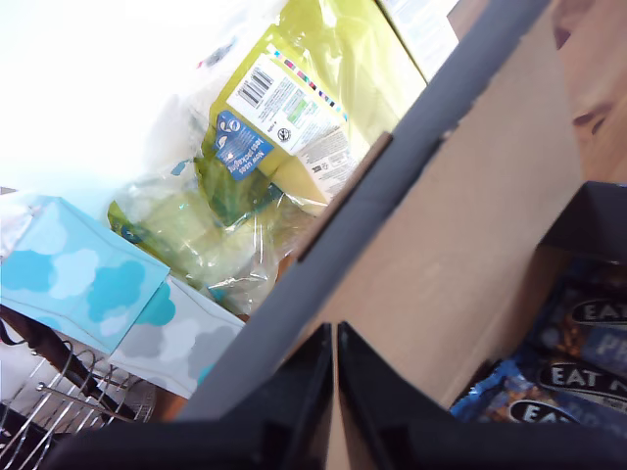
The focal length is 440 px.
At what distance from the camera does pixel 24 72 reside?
0.410m

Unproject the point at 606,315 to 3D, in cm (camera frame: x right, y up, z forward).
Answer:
(14.8, -3.9, 23.0)

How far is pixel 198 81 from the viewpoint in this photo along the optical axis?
0.443m

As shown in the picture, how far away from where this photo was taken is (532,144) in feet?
0.625

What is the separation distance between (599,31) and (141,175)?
19.23 inches

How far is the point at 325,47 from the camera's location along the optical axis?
0.450 metres

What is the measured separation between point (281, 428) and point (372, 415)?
2.0 cm

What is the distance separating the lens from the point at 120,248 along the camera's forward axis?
1.344 feet

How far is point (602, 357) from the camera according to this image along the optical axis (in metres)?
0.216

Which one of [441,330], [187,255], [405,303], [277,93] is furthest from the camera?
[187,255]

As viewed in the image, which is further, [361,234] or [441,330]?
[441,330]

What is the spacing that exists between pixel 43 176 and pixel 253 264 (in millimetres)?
228

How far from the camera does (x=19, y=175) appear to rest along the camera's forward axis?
0.436 m

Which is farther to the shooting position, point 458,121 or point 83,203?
point 83,203

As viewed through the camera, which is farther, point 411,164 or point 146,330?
point 146,330

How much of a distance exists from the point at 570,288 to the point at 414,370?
4.81 inches

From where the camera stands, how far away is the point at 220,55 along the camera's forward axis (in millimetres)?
438

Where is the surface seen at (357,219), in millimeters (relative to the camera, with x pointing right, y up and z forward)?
(11, 6, 130)

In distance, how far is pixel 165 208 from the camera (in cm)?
46.6

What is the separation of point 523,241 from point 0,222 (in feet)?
1.333

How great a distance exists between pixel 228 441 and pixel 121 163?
47.4cm

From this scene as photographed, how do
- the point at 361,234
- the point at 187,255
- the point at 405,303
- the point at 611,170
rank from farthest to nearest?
the point at 187,255, the point at 611,170, the point at 405,303, the point at 361,234

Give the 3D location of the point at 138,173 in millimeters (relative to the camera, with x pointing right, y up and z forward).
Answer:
(-196, 72, 481)
